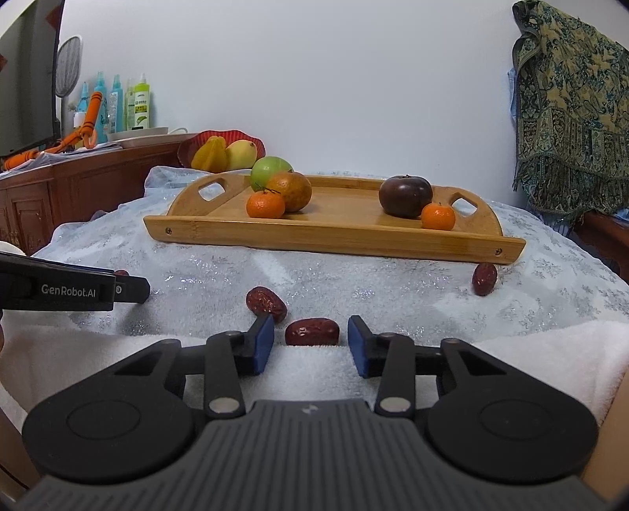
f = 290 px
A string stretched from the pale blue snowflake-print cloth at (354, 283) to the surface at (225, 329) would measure 4.0 inches.
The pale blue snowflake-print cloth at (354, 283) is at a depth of 8.7 inches.
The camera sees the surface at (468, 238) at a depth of 9.4 inches.
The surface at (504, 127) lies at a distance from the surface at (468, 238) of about 26.7 inches.
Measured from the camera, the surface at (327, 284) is 8.7 inches away.
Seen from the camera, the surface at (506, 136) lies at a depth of 26.0 inches.
